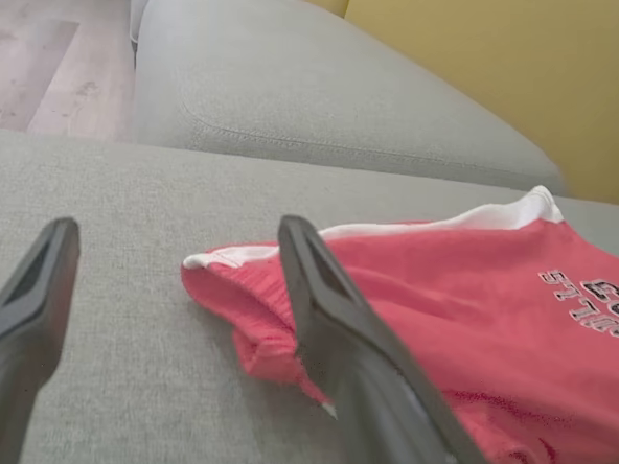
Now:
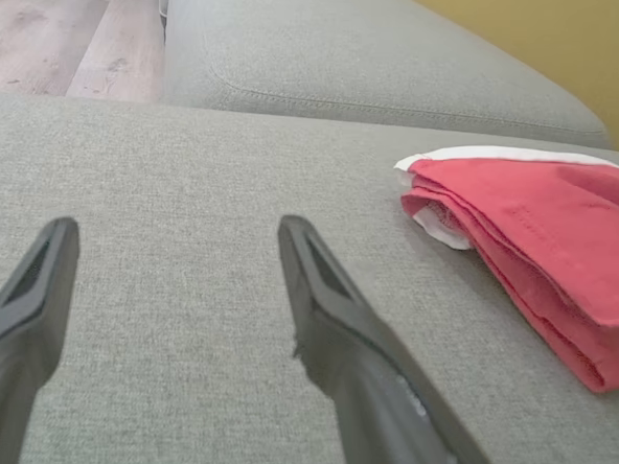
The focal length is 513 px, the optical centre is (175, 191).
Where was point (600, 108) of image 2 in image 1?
[553, 151]
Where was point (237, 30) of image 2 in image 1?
[209, 66]
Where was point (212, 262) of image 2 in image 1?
[189, 325]
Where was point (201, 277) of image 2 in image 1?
[178, 342]
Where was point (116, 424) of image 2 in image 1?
out of view
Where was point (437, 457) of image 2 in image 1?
on the gripper
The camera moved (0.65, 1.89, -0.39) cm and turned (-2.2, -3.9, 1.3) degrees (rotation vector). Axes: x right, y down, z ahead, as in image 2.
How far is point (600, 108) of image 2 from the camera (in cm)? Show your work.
Match in image 1: (553, 151)
Lens distortion: too large to triangulate
Depth ≈ 71.2 cm
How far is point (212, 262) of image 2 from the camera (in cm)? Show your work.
Match in image 1: (189, 325)
Lens distortion: small
Without the rotation = (189, 325) rotated by (2.2, 3.9, -1.3) degrees = (227, 304)
Parallax in y = 304 - 262 = 42 px
Pixels from centre = 304 - 191 = 113 px
Depth = (focal length * move down - pixels from centre * move ahead) / parallax = (513 * 1.89 - 113 * (-0.39)) / 42 = (969.57 - (-44.07)) / 42 = 1013.64 / 42 = 24.1 cm
